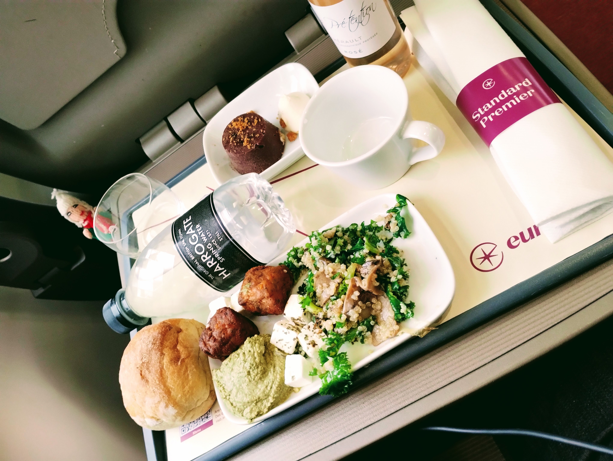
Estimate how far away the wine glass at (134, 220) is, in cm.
42.2
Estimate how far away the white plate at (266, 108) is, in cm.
42.6
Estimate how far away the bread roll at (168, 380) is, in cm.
36.1
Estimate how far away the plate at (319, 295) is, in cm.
33.3
